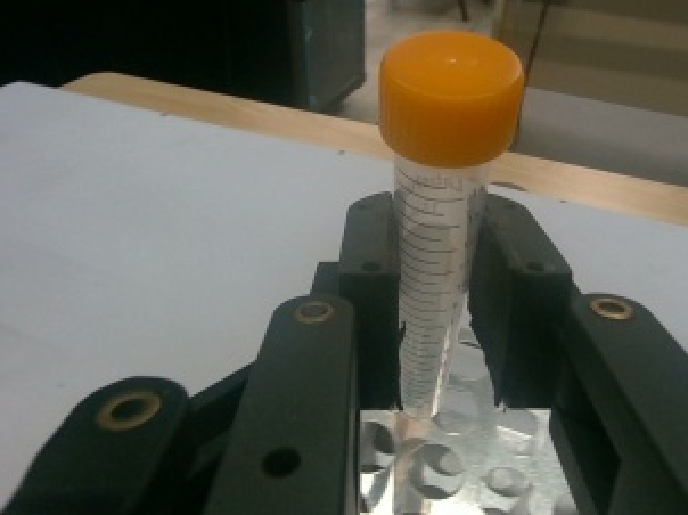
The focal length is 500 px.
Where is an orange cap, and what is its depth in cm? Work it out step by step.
Position in the image: (449, 76)
Edges: (381, 100), (520, 100)
Size in pixels = 520 − 381 = 139 px
True size ≈ 1.9 cm
Depth = focal length × true size / size in pixels = 500 × 1.9 / 139 = 6.8 cm
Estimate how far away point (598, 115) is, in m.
2.174
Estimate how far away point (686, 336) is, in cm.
30.1
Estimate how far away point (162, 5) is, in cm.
124.6
